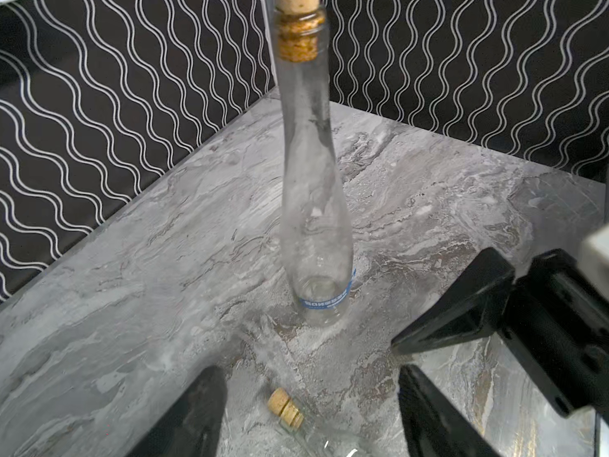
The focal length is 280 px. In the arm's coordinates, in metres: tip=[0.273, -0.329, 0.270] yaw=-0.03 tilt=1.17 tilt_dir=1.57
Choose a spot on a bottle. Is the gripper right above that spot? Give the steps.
Bottle: at (345, 456)
Spot straight below the gripper: (331, 443)
Offset right in the image ~ 0.014 m
Offset up in the image ~ -0.011 m
Image right, in the arm's axes = (cos(yaw), sin(yaw)) = (cos(-0.03), sin(-0.03)) = (1.000, -0.030)
Image up, in the arm's axes = (-sin(yaw), cos(yaw)) = (0.030, 1.000)
Move = offset right * image right + offset up * image up = 0.014 * (1.000, -0.030) + (-0.011) * (0.030, 1.000) = (0.014, -0.011) m
Target = tip + move = (0.273, -0.329) + (0.014, -0.011) = (0.287, -0.340) m
Length of the move = sqrt(0.014**2 + (-0.011)**2) = 0.018 m
Lined up (within 0.02 m)? 0.018 < 0.02, so yes
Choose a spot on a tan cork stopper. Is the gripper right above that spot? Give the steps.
Tan cork stopper: at (282, 406)
Spot straight below the gripper: (331, 443)
Offset right in the image ~ -0.050 m
Offset up in the image ~ 0.029 m
Image right, in the arm's axes = (cos(yaw), sin(yaw)) = (cos(-0.03), sin(-0.03)) = (1.000, -0.030)
Image up, in the arm's axes = (-sin(yaw), cos(yaw)) = (0.030, 1.000)
Move = offset right * image right + offset up * image up = -0.050 * (1.000, -0.030) + 0.029 * (0.030, 1.000) = (-0.049, 0.031) m
Target = tip + move = (0.273, -0.329) + (-0.049, 0.031) = (0.224, -0.298) m
Length of the move = sqrt((-0.049)**2 + 0.031**2) = 0.058 m
Lined up (within 0.02 m)? 0.058 >= 0.02, so no
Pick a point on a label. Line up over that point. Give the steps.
Label: at (315, 305)
Spot straight below the gripper: (331, 443)
Offset right in the image ~ -0.010 m
Offset up in the image ~ 0.110 m
Image right, in the arm's axes = (cos(yaw), sin(yaw)) = (cos(-0.03), sin(-0.03)) = (1.000, -0.030)
Image up, in the arm's axes = (-sin(yaw), cos(yaw)) = (0.030, 1.000)
Move = offset right * image right + offset up * image up = -0.010 * (1.000, -0.030) + 0.110 * (0.030, 1.000) = (-0.007, 0.110) m
Target = tip + move = (0.273, -0.329) + (-0.007, 0.110) = (0.266, -0.219) m
Length of the move = sqrt((-0.007)**2 + 0.110**2) = 0.110 m
Lined up before the move (within 0.02 m)? 0.110 >= 0.02, so no
